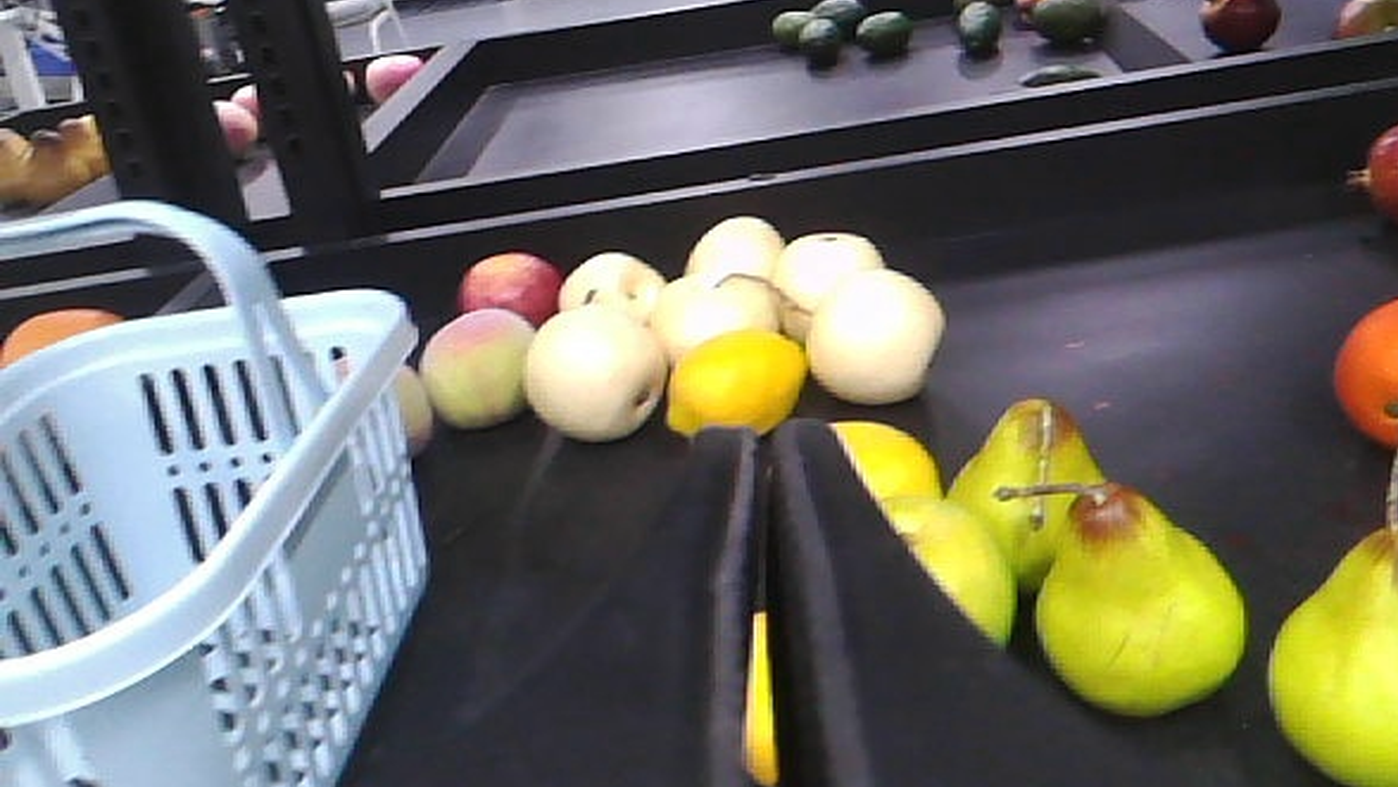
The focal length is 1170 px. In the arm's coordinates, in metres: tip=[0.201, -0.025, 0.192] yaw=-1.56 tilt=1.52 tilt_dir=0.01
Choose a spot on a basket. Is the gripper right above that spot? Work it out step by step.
Basket: at (215, 564)
Going straight down, the gripper lands: below the image
Error right in the image ≈ -0.187 m
Error up in the image ≈ 0.211 m
Image right, in the arm's axes = (cos(yaw), sin(yaw)) = (cos(-1.56), sin(-1.56)) = (0.011, -1.000)
Image up, in the arm's axes = (-sin(yaw), cos(yaw)) = (1.000, 0.011)
Move = error right * image right + error up * image up = -0.187 * (0.011, -1.000) + 0.211 * (1.000, 0.011) = (0.209, 0.189) m
Target = tip + move = (0.201, -0.025) + (0.209, 0.189) = (0.410, 0.164) m
Length of the move = sqrt(0.209^2 + 0.189^2) = 0.282 m
Lined up (within 0.02 m)? 0.282 >= 0.02, so no
